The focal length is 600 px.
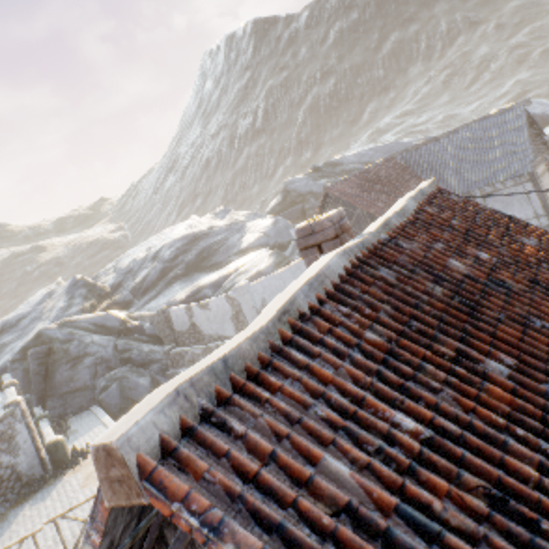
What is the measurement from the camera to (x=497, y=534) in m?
3.57

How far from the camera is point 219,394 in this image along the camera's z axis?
12.0 ft

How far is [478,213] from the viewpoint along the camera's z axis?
352 inches

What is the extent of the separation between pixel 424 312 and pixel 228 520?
3.13 m

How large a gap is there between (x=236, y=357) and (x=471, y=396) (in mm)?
1774

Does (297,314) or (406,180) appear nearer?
(297,314)

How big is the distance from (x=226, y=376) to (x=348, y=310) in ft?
5.12

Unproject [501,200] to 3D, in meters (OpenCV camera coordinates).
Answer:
(11.13, -3.96, 31.33)

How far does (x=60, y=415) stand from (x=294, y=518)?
103ft

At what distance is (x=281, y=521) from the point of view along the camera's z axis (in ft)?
9.91

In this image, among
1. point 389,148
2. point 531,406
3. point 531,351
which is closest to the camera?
point 531,406

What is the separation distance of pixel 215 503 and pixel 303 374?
1.34 m

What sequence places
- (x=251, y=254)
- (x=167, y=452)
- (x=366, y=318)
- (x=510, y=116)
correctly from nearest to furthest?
(x=167, y=452), (x=366, y=318), (x=510, y=116), (x=251, y=254)

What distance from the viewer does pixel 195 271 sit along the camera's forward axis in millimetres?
43122

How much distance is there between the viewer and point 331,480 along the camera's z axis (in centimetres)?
345

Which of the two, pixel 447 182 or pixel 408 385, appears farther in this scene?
pixel 447 182

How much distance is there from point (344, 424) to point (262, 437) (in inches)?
22.0

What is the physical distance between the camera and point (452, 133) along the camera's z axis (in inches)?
1290

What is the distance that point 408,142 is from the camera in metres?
50.8

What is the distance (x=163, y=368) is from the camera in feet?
108

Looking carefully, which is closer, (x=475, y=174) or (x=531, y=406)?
(x=531, y=406)

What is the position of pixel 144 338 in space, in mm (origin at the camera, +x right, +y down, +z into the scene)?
(-7665, 3517, 34711)

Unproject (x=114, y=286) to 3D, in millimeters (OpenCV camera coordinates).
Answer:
(-12202, 721, 44440)
